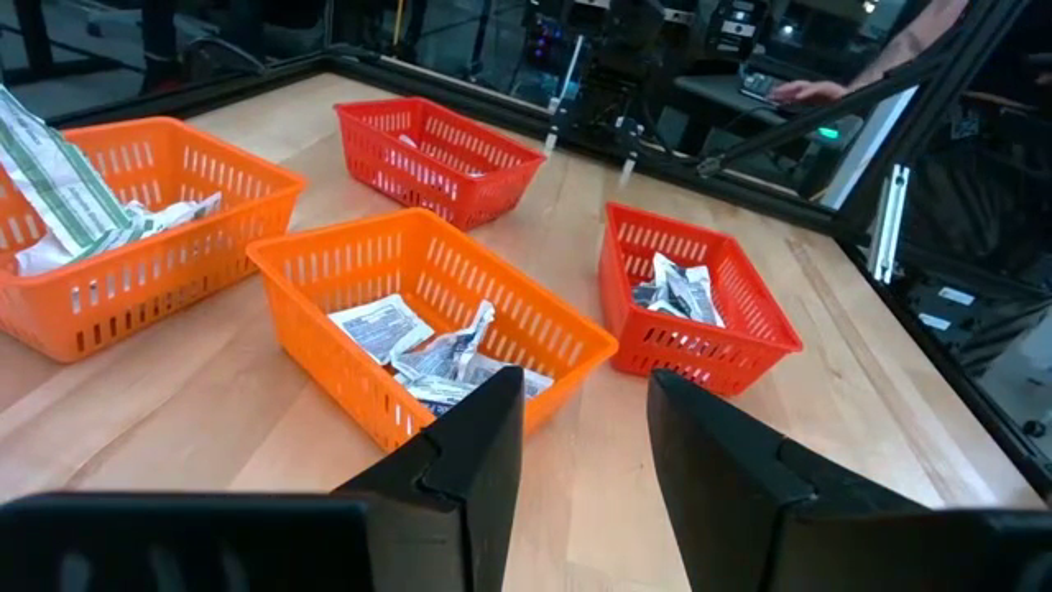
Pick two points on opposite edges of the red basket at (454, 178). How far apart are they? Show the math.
Real size ≈ 16.5 cm
Edge pixels: (339, 118), (520, 198)
Size in the image = √((520 - 339)² + (198 - 118)²) = 198 px
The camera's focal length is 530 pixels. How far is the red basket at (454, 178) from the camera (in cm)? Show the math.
Depth = focal length × real size / size in the image = 530 × 16.5 / 198 = 44.2 cm
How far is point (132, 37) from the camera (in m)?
2.816
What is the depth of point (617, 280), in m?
0.347
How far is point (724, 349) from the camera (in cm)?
32.7
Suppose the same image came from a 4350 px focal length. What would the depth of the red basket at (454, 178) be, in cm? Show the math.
Depth = focal length × real size / size in the image = 4350 × 16.5 / 198 = 362.5 cm
